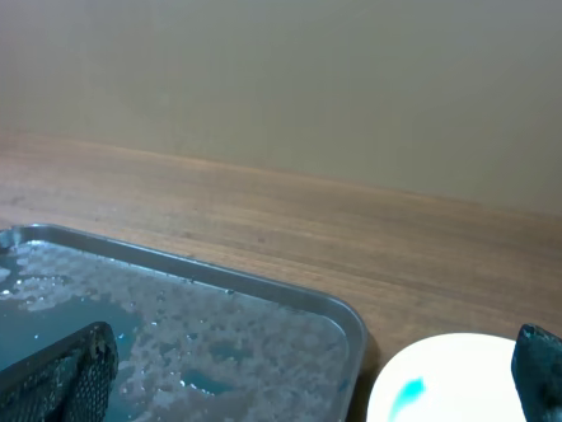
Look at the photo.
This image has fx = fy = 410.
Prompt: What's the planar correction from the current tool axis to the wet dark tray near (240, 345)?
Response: 0.061 m to the left / 0.177 m down.

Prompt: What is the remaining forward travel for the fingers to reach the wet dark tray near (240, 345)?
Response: 0.176 m.

